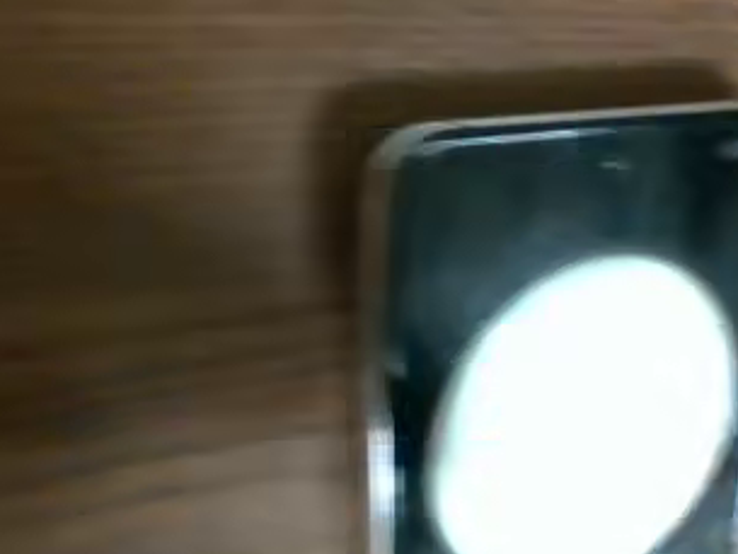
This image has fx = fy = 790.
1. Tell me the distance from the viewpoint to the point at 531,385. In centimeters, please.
11.2
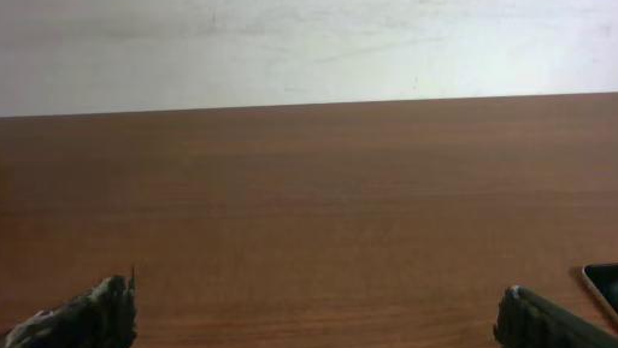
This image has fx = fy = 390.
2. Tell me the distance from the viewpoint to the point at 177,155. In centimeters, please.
51.1
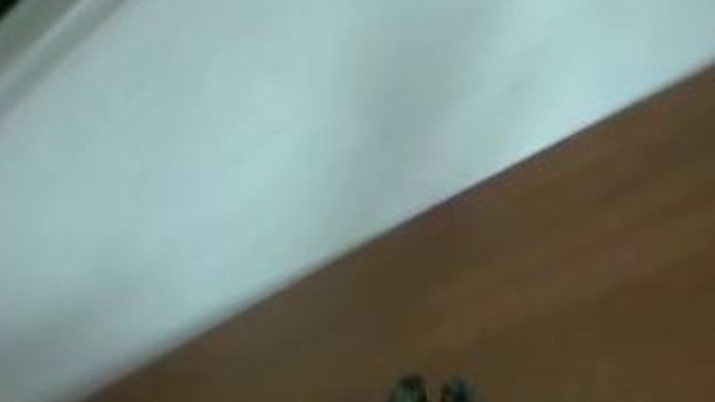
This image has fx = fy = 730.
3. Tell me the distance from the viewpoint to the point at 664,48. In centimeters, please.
56.4
